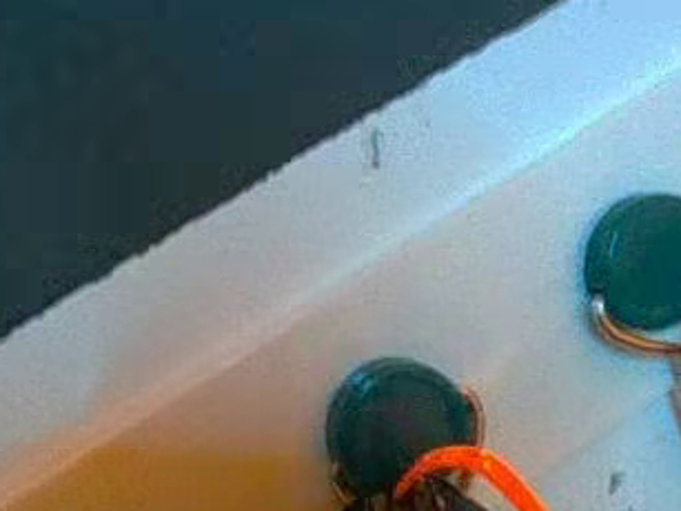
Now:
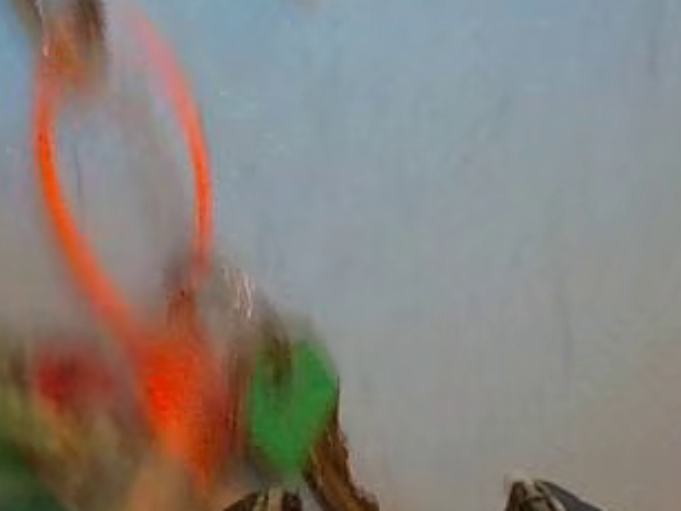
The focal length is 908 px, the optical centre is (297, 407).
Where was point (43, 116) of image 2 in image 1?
out of view
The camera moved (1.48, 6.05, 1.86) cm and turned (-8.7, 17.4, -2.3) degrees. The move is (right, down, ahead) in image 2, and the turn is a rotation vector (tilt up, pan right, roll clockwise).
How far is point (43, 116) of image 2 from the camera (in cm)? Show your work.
Match in image 1: out of view, so can't triangulate
Depth by eye ~ 13.0 cm
